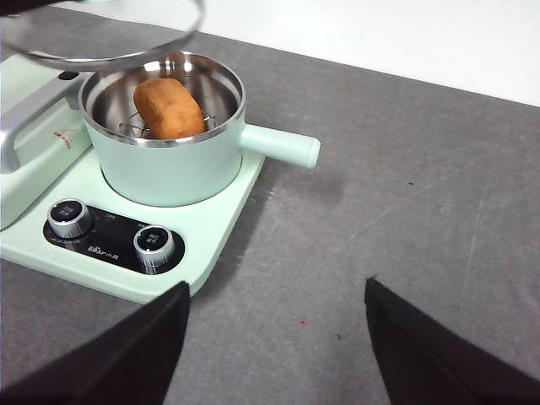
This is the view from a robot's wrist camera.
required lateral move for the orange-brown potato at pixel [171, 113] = left
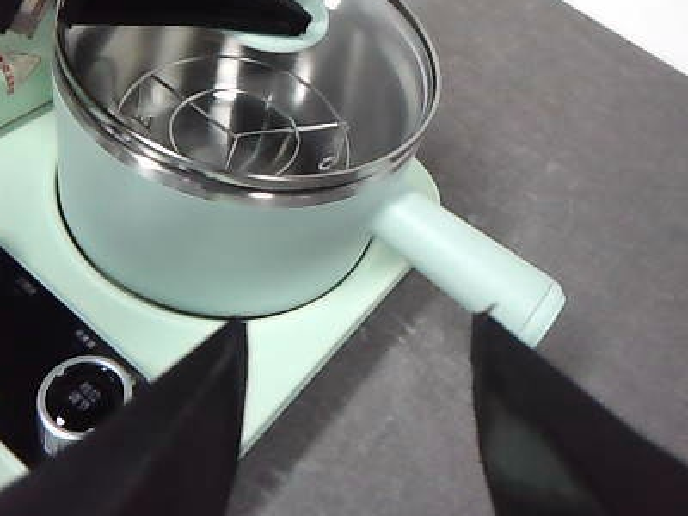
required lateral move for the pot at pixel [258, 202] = left
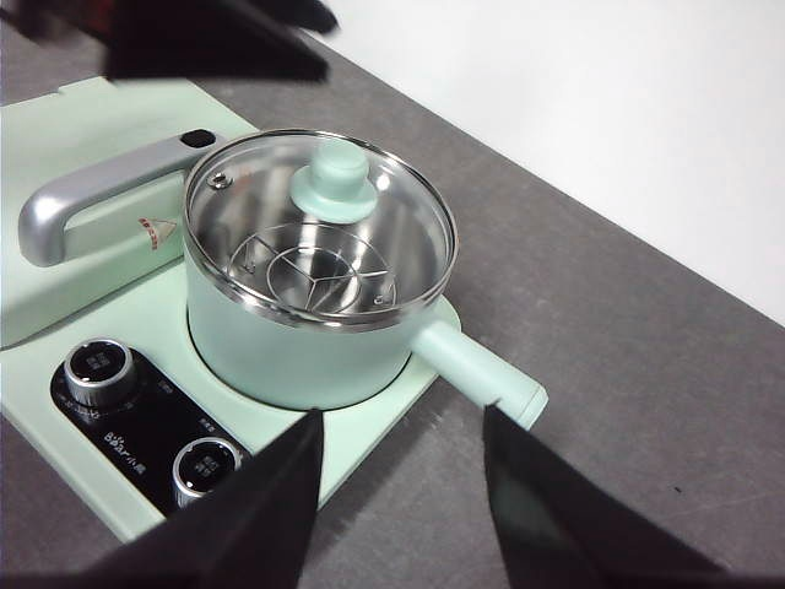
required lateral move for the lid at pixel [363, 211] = left
